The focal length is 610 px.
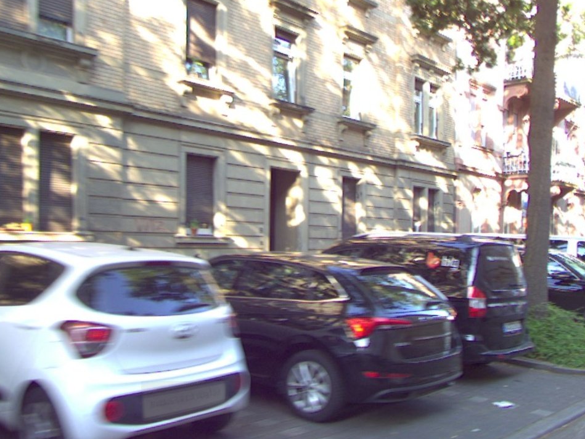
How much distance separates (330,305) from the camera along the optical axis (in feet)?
18.0

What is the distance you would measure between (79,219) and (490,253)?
24.2 feet

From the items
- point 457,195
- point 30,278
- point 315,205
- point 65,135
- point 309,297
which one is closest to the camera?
point 30,278

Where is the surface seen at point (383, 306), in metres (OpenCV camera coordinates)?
(0.77, 0.72, 5.35)

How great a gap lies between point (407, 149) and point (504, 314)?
1332 centimetres

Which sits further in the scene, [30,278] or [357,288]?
[357,288]

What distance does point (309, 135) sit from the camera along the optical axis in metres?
16.8

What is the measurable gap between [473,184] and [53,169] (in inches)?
669

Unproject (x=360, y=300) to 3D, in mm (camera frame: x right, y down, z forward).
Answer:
(587, 686, 5465)

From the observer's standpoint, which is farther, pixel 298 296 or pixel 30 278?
pixel 298 296

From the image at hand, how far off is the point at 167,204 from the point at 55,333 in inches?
370

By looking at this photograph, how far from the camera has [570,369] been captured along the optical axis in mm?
8460

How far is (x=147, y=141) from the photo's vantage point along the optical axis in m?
12.7

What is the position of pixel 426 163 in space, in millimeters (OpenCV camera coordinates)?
(4330, -1765, 21055)

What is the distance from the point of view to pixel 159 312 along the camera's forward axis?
4.03 meters

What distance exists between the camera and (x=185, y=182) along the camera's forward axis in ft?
44.4

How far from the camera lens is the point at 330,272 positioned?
18.6 ft

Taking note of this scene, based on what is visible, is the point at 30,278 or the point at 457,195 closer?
the point at 30,278

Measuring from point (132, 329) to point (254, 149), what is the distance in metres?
11.6

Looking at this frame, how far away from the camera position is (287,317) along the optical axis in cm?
574

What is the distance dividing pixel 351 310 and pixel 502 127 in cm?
2245

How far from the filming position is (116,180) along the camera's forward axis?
39.1ft

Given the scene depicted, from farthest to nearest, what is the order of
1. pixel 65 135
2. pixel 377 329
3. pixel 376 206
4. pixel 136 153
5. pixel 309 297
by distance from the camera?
pixel 376 206
pixel 136 153
pixel 65 135
pixel 309 297
pixel 377 329
